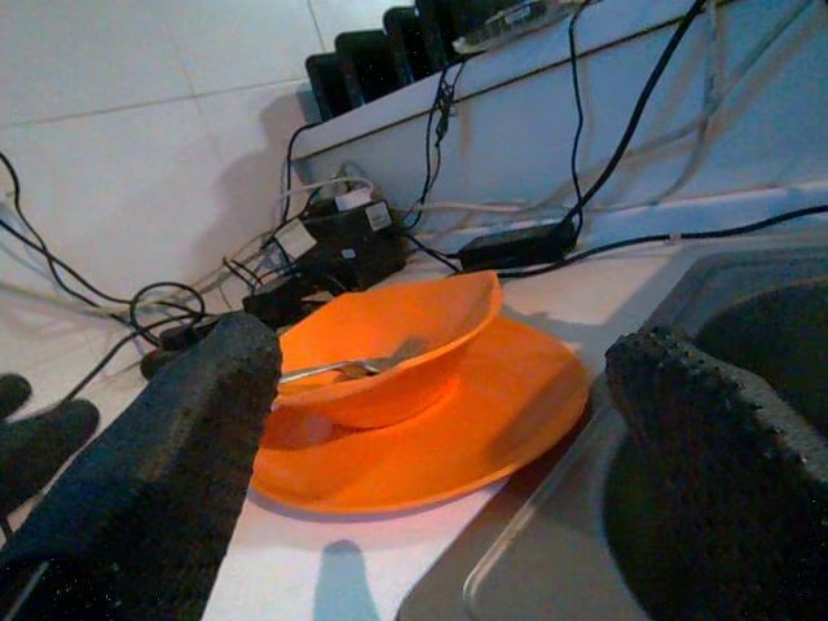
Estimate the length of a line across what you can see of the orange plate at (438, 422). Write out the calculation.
Physical size ≈ 20.5 cm
Endpoints: (266, 494), (580, 364)
Size in the image = √((580 − 266)² + (494 − 364)²) = 340 px
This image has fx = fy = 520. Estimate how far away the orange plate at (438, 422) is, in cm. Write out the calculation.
Depth = focal length × physical size ÷ size in the image = 520 × 20.5 ÷ 340 = 31.4 cm
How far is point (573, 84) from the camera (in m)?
0.512
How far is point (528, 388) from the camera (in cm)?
32.6
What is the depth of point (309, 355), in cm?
40.9
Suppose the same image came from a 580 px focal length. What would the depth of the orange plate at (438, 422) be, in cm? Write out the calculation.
Depth = focal length × physical size ÷ size in the image = 580 × 20.5 ÷ 340 = 35.0 cm
